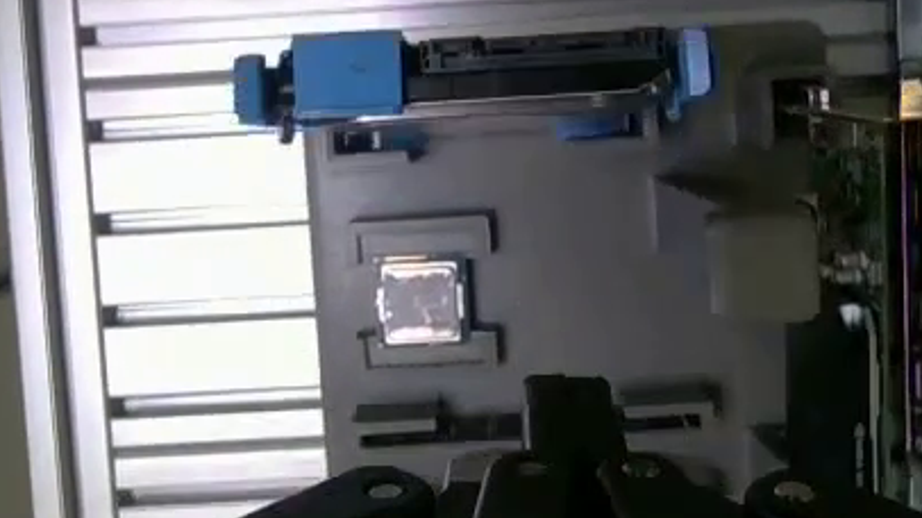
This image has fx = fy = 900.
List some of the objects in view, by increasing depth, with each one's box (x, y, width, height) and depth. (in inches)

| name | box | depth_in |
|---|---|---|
| green circuit board | [808, 114, 100, 386] | 12.1 |
| silver CPU chip | [377, 259, 89, 86] | 14.2 |

